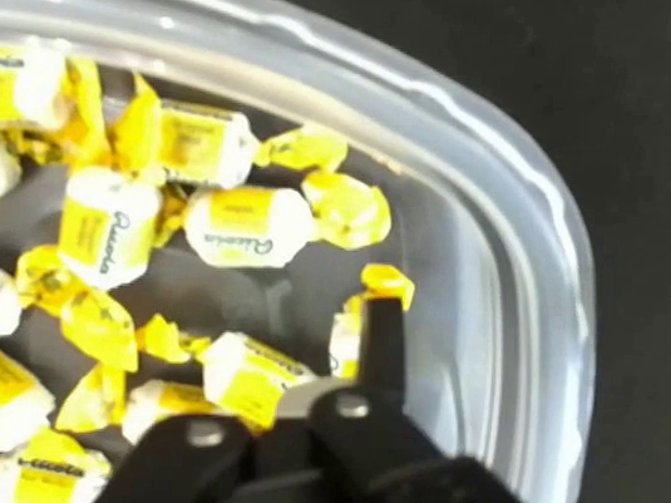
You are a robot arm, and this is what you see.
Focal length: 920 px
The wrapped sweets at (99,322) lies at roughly 21.3 cm from the camera.
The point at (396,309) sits 15.5 cm from the camera.
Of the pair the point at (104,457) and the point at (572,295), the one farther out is the point at (104,457).
